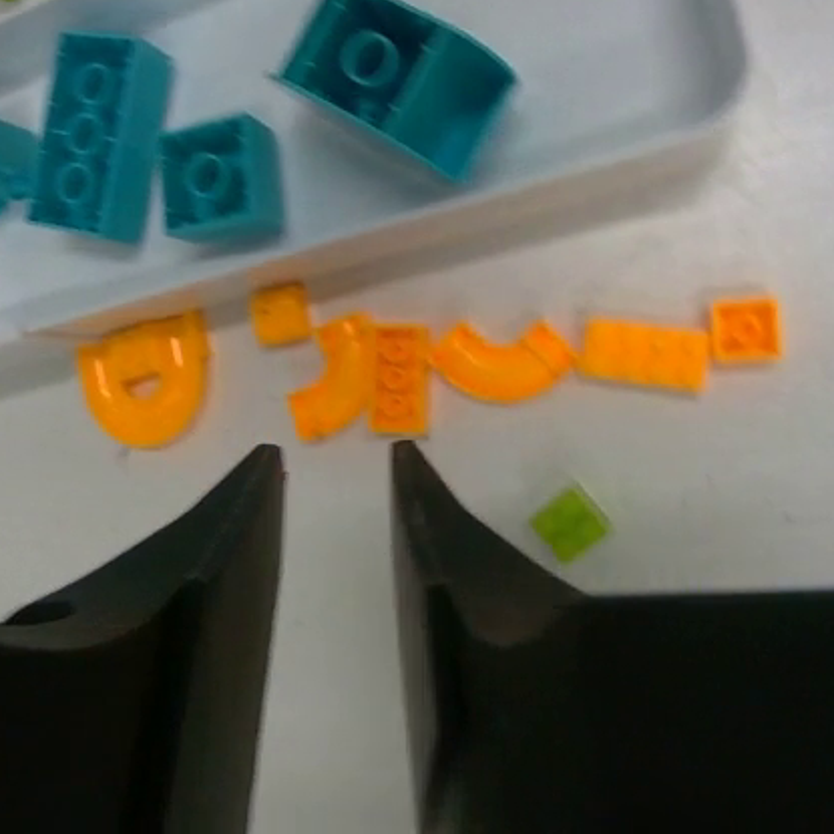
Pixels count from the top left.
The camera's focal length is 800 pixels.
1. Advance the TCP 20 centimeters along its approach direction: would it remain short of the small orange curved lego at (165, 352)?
No
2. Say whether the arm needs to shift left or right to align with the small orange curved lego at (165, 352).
Confirmed: left.
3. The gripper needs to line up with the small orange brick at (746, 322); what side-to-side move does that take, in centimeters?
10.3 centimeters to the right, roughly.
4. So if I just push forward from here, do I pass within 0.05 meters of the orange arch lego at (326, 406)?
No
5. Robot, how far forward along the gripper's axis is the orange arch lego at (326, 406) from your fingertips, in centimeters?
6.4 centimeters along the approach axis.
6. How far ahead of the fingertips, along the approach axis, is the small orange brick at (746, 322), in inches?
Still 2.2 inches.
